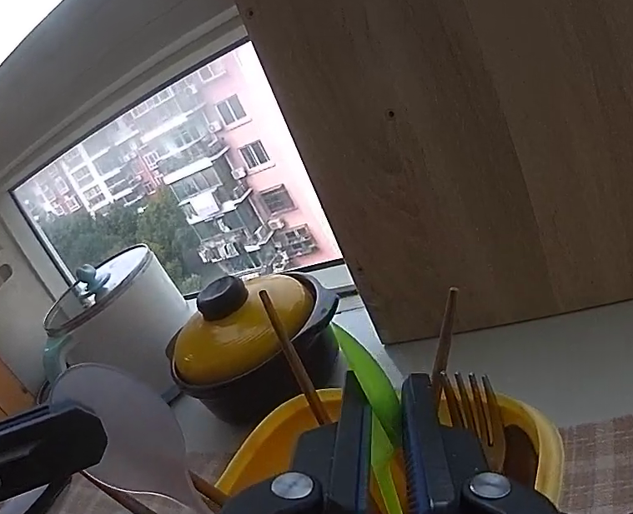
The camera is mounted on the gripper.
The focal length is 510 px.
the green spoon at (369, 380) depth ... 11.4cm
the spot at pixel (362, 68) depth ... 37.7cm
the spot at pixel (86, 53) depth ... 50.3cm
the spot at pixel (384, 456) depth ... 11.1cm
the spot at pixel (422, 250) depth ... 42.9cm
